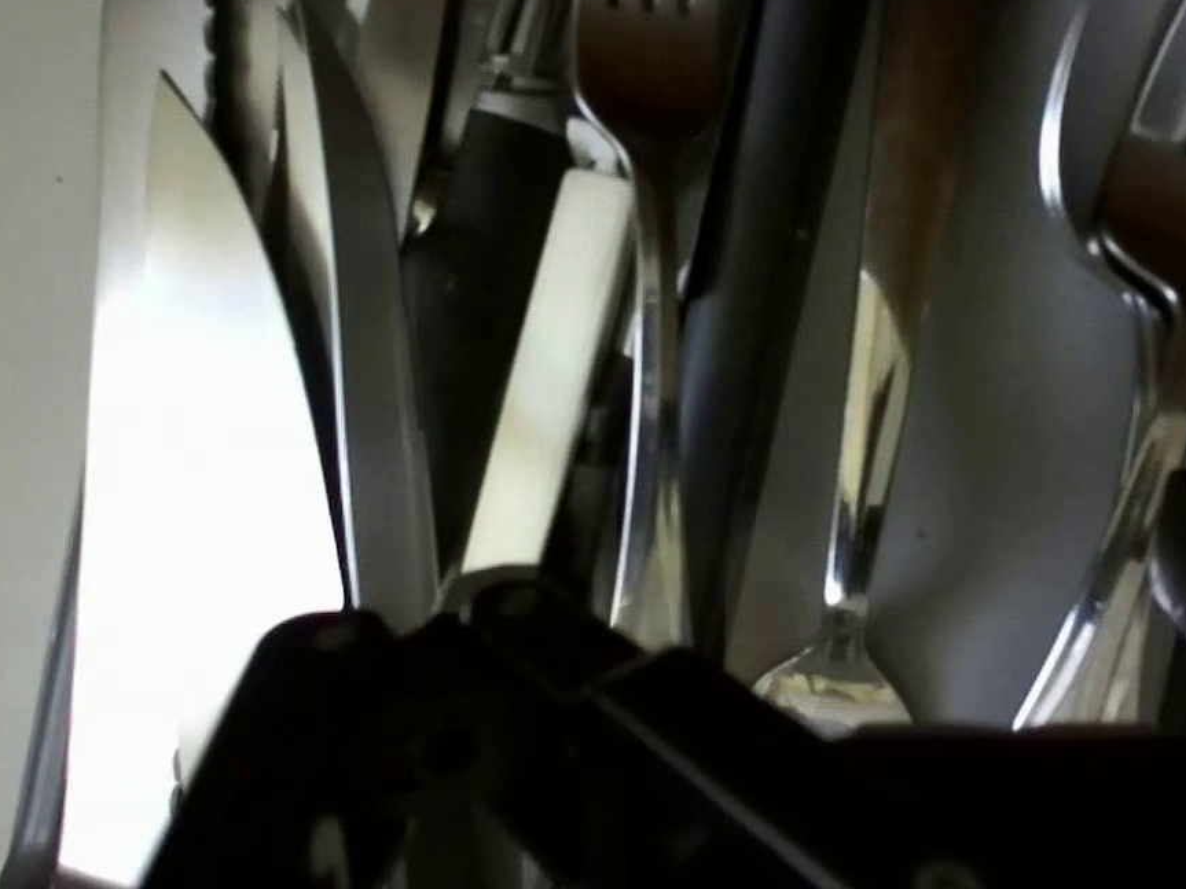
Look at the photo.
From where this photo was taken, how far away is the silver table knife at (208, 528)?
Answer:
about 18.0 cm
